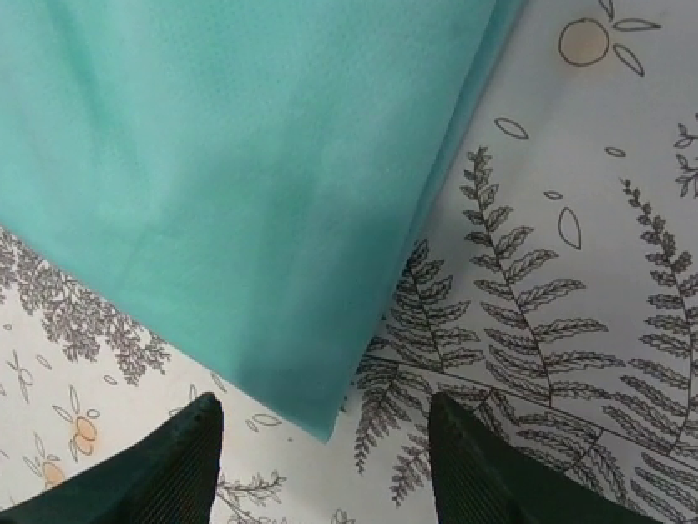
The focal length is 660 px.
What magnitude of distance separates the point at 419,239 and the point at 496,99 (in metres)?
0.033

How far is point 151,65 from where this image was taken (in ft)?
0.449

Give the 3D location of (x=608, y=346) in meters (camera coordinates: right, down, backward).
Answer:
(0.052, 0.017, -0.131)

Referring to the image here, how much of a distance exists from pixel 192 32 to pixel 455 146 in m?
0.056

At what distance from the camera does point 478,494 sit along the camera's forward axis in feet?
0.309

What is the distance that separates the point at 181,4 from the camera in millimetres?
130

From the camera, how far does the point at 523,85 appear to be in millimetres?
127

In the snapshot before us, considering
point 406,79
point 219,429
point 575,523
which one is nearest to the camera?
point 575,523

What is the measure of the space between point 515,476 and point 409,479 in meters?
0.075

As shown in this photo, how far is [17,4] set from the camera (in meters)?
0.153

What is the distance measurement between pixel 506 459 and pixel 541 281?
0.150 feet

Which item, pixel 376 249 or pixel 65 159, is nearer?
pixel 376 249

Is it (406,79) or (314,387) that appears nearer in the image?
(406,79)

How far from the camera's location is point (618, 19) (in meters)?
0.117

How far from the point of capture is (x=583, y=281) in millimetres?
131

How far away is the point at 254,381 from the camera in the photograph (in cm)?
15.4

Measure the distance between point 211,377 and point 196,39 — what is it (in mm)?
96

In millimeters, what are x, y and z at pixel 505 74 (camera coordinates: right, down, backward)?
(29, -35, -128)

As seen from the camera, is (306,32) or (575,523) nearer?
(575,523)

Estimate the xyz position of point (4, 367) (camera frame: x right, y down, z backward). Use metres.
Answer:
(-0.129, 0.040, -0.238)

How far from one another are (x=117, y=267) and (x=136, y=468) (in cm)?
7.6

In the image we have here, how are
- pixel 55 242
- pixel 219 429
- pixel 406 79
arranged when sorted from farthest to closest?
pixel 55 242 → pixel 219 429 → pixel 406 79

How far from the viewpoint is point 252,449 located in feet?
0.613
